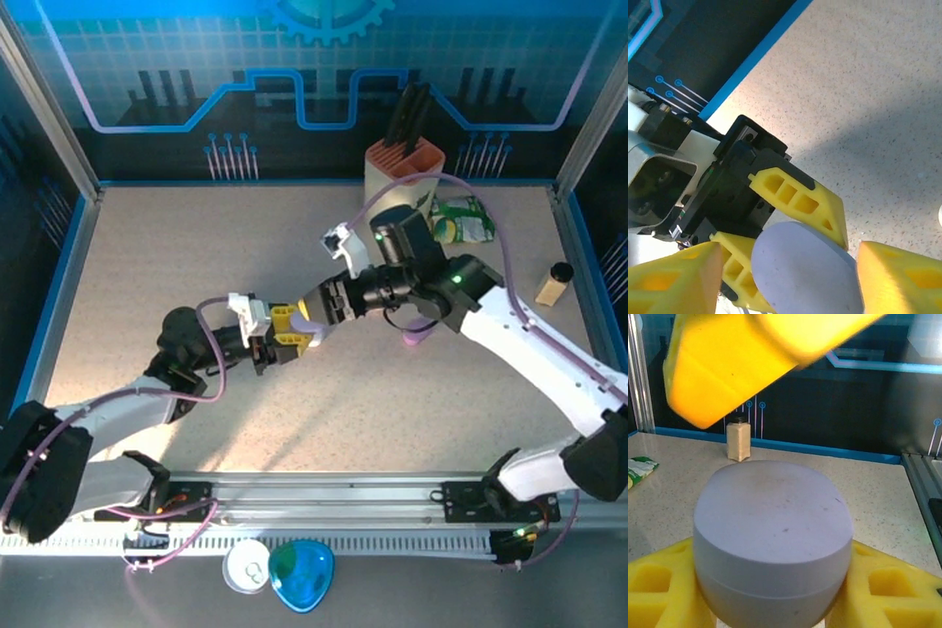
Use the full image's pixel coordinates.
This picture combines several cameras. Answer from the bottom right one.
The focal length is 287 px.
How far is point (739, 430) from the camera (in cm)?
61.2
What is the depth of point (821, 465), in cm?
64.2
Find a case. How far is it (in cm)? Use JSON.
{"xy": [772, 540], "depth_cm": 5.7}
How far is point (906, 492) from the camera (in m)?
0.55
